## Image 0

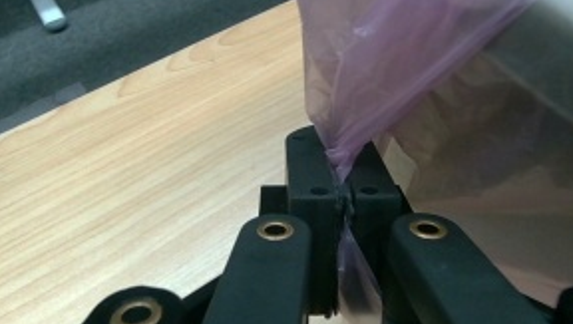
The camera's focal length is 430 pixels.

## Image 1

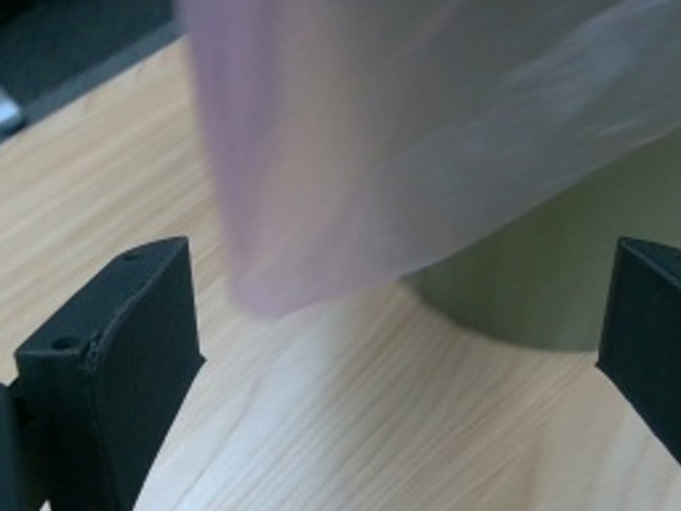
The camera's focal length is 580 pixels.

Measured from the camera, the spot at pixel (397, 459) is 209 millimetres away.
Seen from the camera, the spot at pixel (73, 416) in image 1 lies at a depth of 70 millimetres.
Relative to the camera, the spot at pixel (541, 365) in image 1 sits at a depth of 224 millimetres.
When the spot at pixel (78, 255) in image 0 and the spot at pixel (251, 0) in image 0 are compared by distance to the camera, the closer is the spot at pixel (78, 255) in image 0.
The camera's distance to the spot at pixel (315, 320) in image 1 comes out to 250 millimetres.
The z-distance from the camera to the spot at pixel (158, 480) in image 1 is 216 millimetres.
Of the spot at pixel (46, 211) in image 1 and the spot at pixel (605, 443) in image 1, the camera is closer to the spot at pixel (605, 443) in image 1.
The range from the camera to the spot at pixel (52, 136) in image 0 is 290 millimetres.
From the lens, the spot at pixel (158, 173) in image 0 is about 271 millimetres away.
